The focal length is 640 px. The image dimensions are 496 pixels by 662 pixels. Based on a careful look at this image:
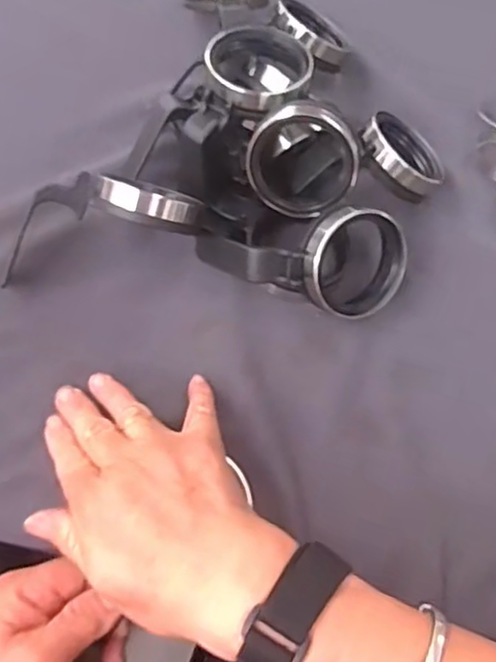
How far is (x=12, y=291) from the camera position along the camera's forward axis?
1.323 feet

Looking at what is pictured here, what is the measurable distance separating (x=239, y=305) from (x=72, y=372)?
0.114 metres

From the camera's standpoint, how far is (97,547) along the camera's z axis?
0.993 ft

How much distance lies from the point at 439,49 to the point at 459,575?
0.476 metres

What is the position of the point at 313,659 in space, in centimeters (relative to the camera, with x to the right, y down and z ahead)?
(2.8, 13.7, 27.0)

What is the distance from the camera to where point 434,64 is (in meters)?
0.585

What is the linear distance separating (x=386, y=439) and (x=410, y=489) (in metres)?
0.033

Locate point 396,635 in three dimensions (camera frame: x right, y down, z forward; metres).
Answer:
(0.063, 0.129, 0.272)

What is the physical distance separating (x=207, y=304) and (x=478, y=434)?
19.3cm

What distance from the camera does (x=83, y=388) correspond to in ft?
1.263

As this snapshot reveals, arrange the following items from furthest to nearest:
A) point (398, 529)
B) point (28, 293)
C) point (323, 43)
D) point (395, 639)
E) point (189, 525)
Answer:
point (323, 43), point (28, 293), point (398, 529), point (189, 525), point (395, 639)

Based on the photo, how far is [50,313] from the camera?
40.5 cm

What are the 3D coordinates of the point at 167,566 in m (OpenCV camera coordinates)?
(-0.036, 0.106, 0.293)

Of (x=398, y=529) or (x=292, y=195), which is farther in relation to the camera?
(x=292, y=195)

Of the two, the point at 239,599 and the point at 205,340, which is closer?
the point at 239,599

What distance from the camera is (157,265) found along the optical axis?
1.422 ft

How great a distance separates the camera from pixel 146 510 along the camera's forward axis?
30.5 centimetres

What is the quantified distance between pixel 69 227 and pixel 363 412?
0.229m

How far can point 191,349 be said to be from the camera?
407 mm

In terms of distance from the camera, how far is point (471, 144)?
501mm

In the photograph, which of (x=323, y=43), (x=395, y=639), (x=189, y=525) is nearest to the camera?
(x=395, y=639)

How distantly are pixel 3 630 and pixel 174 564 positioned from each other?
0.304ft

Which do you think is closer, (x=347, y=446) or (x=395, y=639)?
(x=395, y=639)
